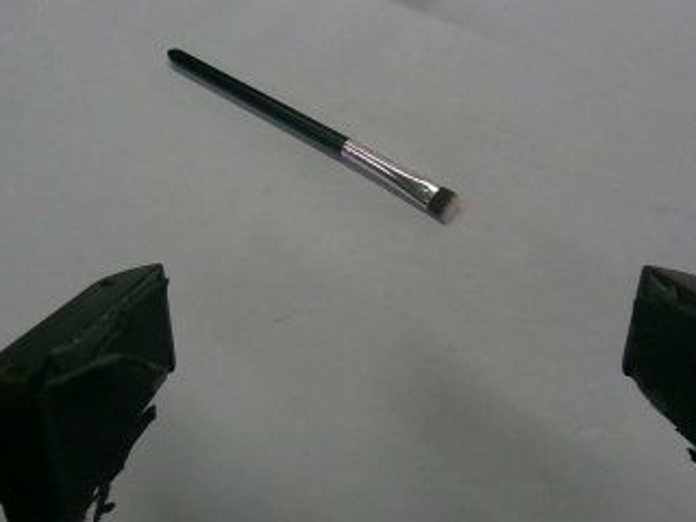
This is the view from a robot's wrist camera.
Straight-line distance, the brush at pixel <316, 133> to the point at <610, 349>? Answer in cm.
13.0 centimeters

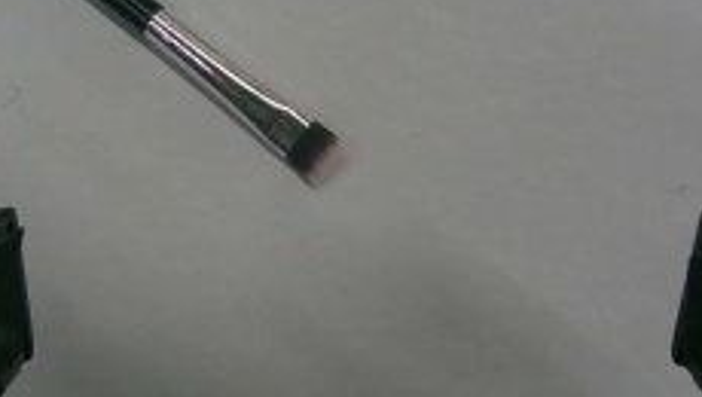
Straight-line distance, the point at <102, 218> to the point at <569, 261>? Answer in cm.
9.8 centimeters

